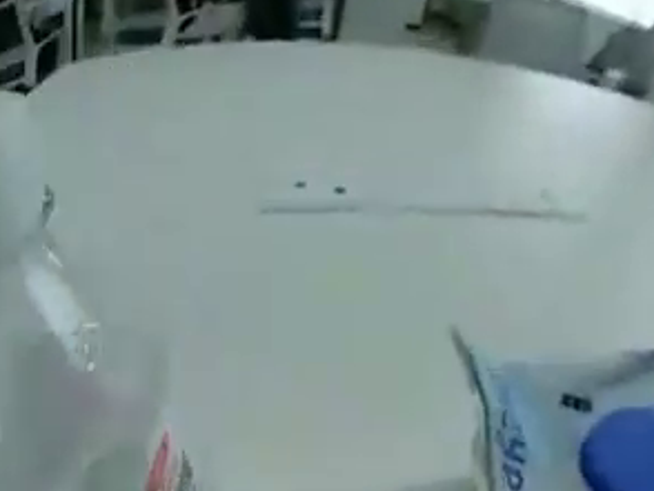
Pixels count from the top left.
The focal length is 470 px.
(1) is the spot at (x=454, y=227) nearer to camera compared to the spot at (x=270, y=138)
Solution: Yep.
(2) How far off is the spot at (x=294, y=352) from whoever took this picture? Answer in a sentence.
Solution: The camera is 10.0 in from the spot at (x=294, y=352).
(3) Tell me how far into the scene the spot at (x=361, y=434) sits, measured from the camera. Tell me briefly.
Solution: About 8.4 in.
